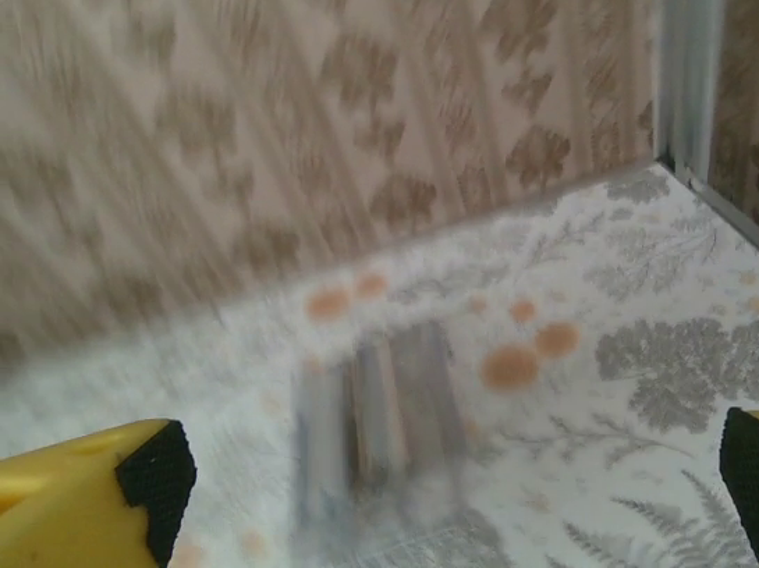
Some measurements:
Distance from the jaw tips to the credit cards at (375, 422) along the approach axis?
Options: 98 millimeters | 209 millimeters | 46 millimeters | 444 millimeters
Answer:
209 millimeters
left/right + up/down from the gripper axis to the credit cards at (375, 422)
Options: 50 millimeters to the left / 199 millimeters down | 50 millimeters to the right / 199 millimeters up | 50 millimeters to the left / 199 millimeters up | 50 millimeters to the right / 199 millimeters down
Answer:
50 millimeters to the left / 199 millimeters down
